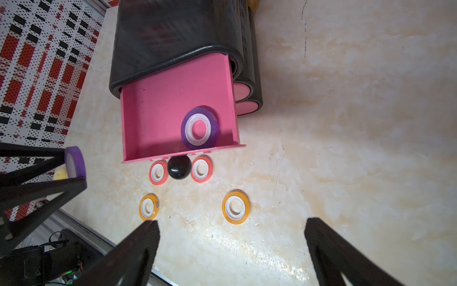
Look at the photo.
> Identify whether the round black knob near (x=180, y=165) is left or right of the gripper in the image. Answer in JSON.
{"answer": "left"}
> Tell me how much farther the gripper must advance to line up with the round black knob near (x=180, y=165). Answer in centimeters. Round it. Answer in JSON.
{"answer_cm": 10}
